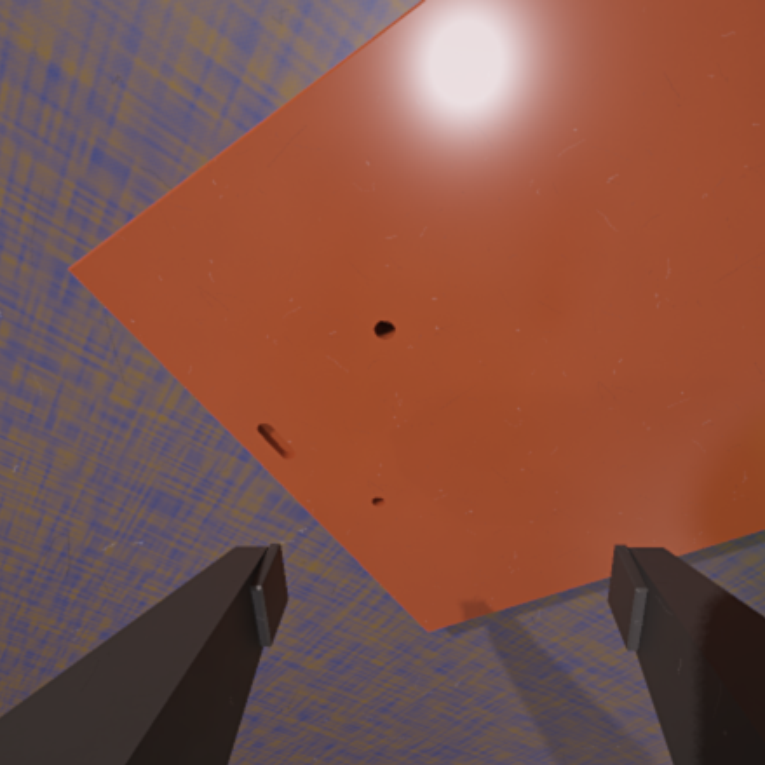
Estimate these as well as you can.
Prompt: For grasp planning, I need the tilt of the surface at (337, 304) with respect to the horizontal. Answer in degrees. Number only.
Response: 0

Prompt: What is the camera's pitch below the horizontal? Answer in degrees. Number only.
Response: 56

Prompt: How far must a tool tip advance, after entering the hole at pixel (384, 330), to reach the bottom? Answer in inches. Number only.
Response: 0.4

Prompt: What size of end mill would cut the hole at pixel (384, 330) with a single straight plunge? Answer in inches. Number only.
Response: 0.2

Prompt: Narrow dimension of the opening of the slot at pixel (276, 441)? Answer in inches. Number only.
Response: 0.2

